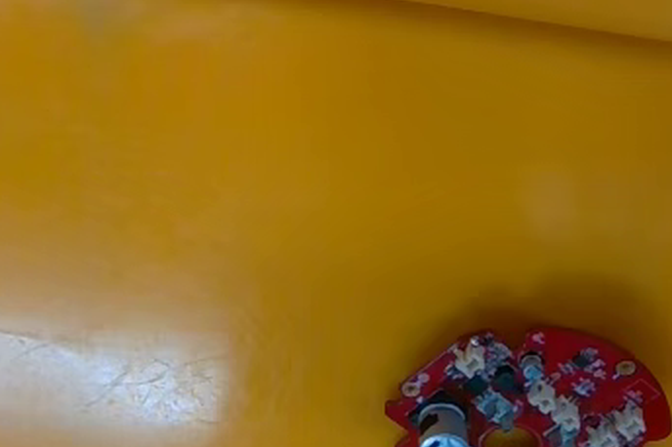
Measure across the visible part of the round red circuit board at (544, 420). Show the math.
Actual size ≈ 9.1 cm
Opposite edges: (395, 420), (671, 420)
Size in the image = 671 − 395 = 276 px
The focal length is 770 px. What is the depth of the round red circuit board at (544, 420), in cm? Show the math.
Distance = focal length × actual size ÷ size in the image = 770 × 9.1 ÷ 276 = 25.4 cm
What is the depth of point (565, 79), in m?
0.228
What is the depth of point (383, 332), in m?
0.259
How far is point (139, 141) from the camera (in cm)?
23.7
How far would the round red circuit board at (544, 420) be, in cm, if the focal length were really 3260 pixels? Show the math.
Distance = focal length × actual size ÷ size in the image = 3260 × 9.1 ÷ 276 = 107.5 cm
